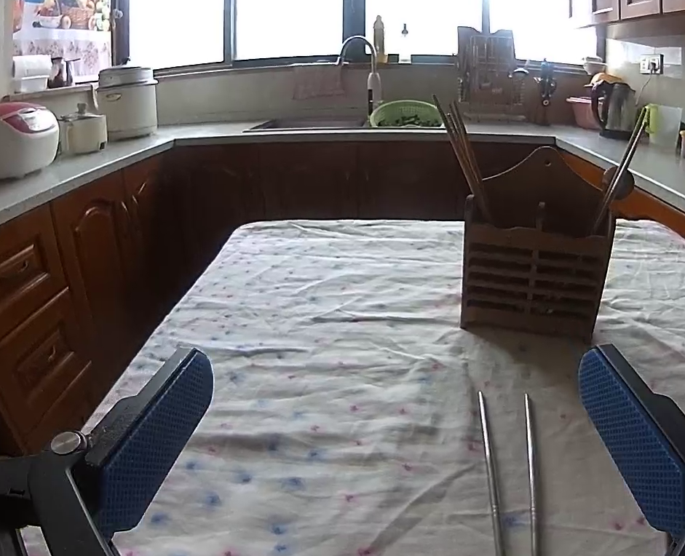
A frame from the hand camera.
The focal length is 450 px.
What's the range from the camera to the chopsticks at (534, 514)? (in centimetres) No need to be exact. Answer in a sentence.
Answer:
The distance from the camera to the chopsticks at (534, 514) is 24 centimetres.
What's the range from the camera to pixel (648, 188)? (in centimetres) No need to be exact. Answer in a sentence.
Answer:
The distance from the camera to pixel (648, 188) is 83 centimetres.
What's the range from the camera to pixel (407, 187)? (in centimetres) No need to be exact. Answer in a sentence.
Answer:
The distance from the camera to pixel (407, 187) is 155 centimetres.
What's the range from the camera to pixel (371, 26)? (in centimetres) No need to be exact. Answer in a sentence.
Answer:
The distance from the camera to pixel (371, 26) is 196 centimetres.
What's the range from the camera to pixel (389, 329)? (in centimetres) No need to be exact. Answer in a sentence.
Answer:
The distance from the camera to pixel (389, 329) is 46 centimetres.
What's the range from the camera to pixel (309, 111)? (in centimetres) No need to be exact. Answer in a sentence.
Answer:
The distance from the camera to pixel (309, 111) is 198 centimetres.
